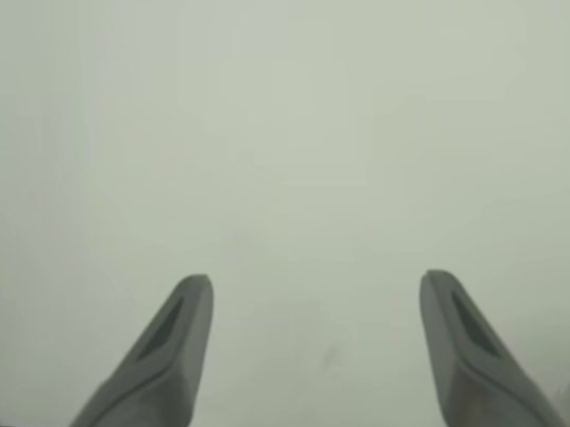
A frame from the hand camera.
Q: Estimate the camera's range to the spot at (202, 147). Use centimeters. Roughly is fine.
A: It's 62 cm away.
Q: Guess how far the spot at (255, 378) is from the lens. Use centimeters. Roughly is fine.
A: Close to 70 cm.
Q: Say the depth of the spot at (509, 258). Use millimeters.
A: Somewhere near 588 mm.
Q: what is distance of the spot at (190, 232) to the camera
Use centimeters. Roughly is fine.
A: The camera is 66 cm from the spot at (190, 232).
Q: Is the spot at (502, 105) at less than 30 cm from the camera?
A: No
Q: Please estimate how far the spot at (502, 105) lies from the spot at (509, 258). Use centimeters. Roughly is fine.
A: They're about 16 cm apart.
